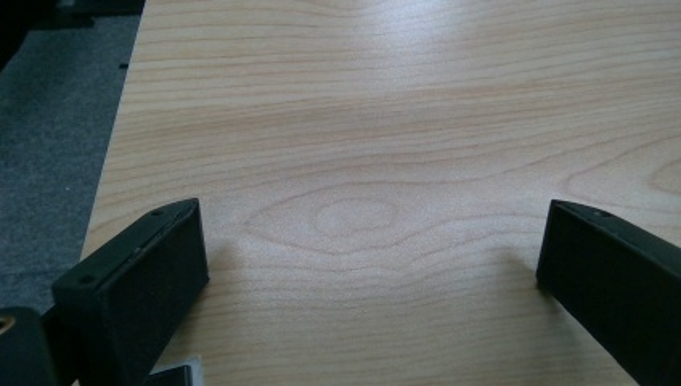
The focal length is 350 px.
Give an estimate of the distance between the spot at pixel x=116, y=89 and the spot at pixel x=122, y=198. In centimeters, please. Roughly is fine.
I'd say 111 centimeters.
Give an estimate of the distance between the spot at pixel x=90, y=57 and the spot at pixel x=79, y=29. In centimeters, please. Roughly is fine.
I'd say 15 centimeters.
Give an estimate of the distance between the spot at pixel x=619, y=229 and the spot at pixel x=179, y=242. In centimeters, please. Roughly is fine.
I'd say 9 centimeters.
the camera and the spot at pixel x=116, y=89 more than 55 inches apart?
no
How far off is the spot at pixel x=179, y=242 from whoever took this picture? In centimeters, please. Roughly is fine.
Roughly 7 centimeters from the viewpoint.
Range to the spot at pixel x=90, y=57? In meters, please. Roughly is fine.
Depth: 1.06 meters.
